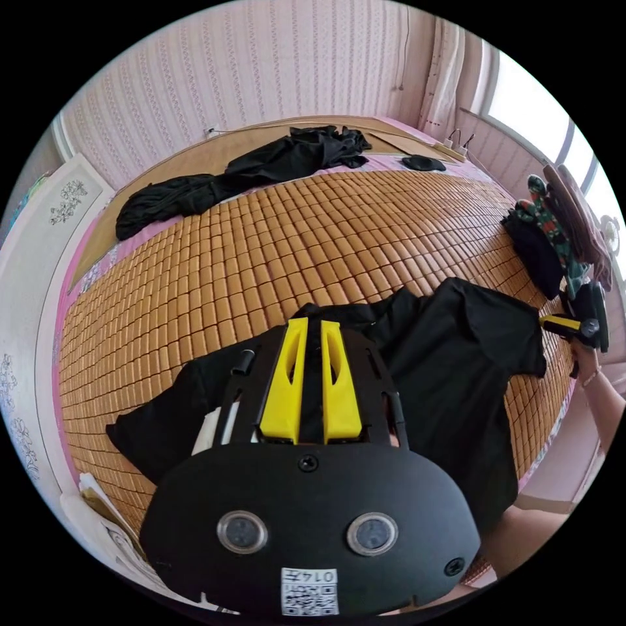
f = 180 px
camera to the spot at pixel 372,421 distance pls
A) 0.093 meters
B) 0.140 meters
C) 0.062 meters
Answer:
C
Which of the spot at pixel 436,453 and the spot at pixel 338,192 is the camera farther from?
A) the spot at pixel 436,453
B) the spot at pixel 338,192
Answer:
B
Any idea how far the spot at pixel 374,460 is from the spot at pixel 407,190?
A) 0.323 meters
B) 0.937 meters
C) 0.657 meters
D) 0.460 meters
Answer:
C
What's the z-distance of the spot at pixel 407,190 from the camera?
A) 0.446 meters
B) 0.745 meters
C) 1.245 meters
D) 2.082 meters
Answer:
A
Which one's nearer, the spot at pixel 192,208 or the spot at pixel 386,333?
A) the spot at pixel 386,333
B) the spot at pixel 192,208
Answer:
A
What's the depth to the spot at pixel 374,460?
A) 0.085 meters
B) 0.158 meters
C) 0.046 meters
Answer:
C
